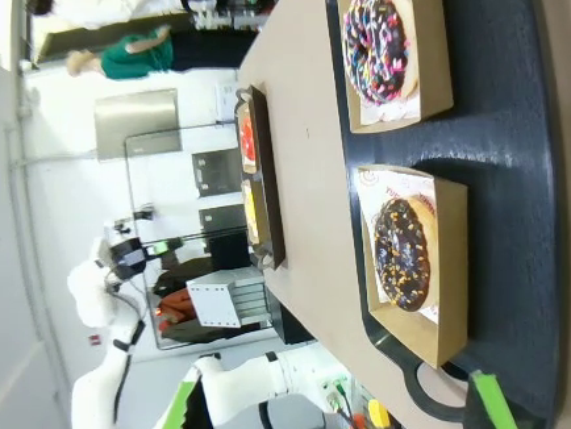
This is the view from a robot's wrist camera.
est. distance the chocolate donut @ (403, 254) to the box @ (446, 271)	5 cm.
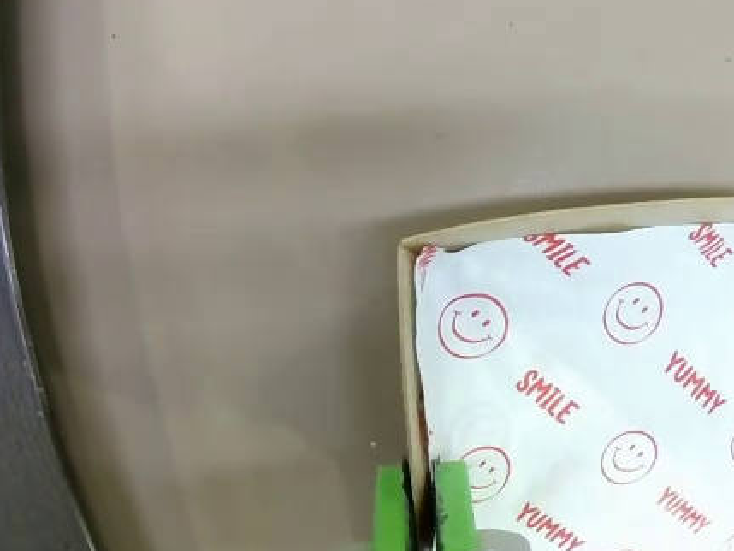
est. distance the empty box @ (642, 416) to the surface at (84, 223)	17 cm.
